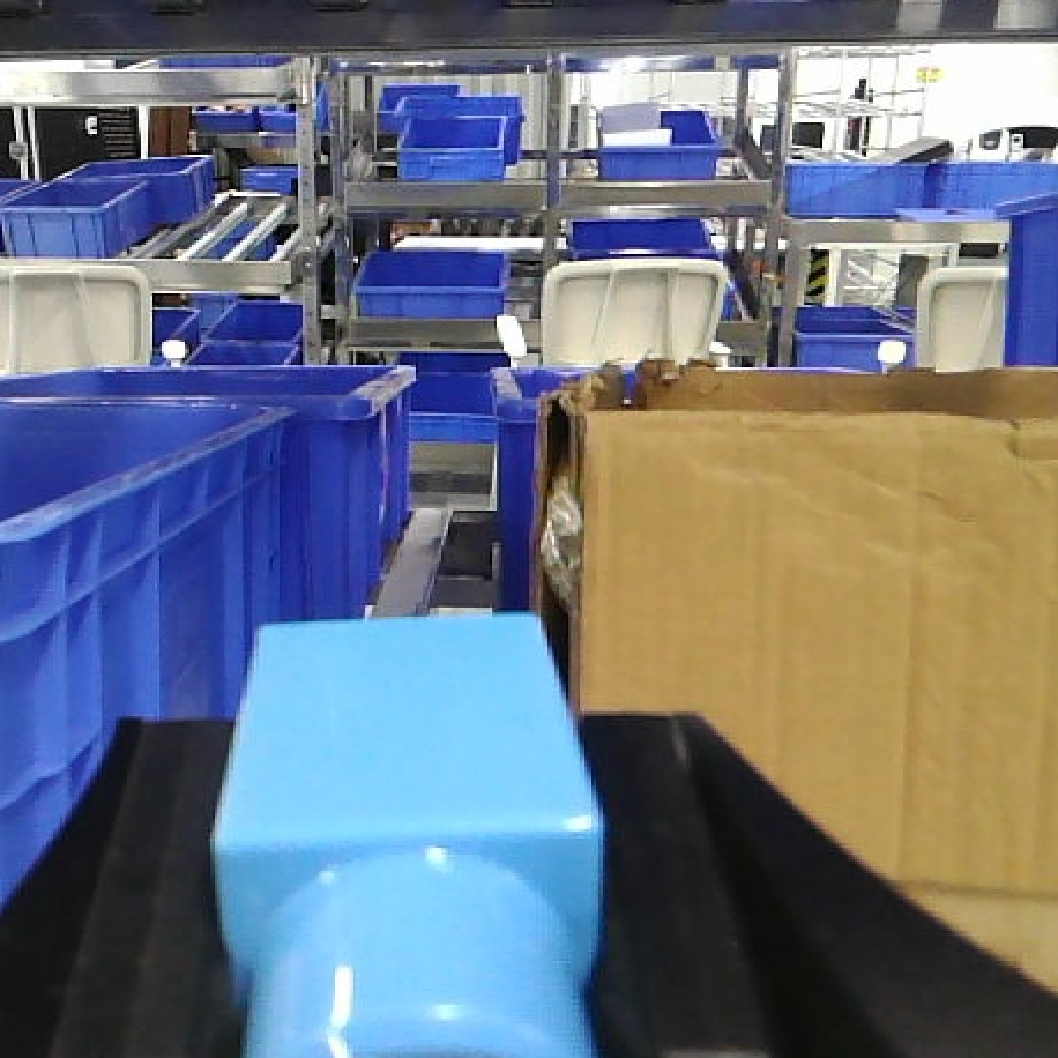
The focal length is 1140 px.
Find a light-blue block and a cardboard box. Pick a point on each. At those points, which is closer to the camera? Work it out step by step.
Light-blue block: at (412, 828), depth ≈ 8.5 cm
Cardboard box: at (878, 574), depth ≈ 37.1 cm
Comparison: 8.5 < 37.1
Closer: light-blue block
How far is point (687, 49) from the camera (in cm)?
93.8
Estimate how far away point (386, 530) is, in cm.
91.8
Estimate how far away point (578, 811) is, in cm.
8.7
